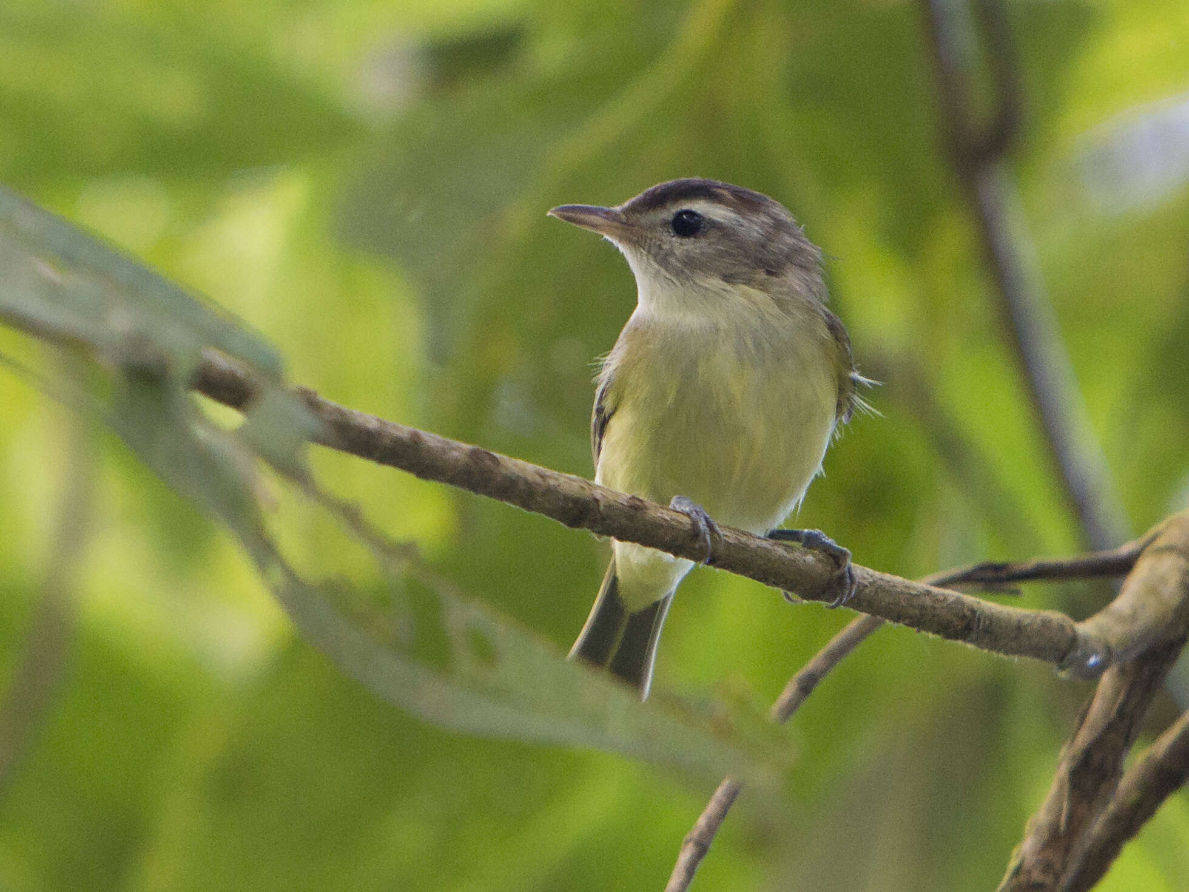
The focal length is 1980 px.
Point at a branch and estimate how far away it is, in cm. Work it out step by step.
Location: (678, 531)
Opposite edges: (200, 381), (1106, 659)
Apparent size = sqrt((1106 - 200)^2 + (659 - 381)^2) = 948 px
Real size ≈ 16.1 cm
Depth = focal length * real size / apparent size = 1980 * 16.1 / 948 = 33.6 cm
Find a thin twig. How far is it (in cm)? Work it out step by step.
Location: (1051, 567)
Opposite edges: (942, 584), (1141, 551)
Apparent size = sqrt((1141 - 942)^2 + (584 - 551)^2) = 202 px
Real size ≈ 3.9 cm
Depth = focal length * real size / apparent size = 1980 * 3.9 / 202 = 38.2 cm
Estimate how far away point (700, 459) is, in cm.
53.9
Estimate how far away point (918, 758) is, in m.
0.560
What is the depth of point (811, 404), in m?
0.537
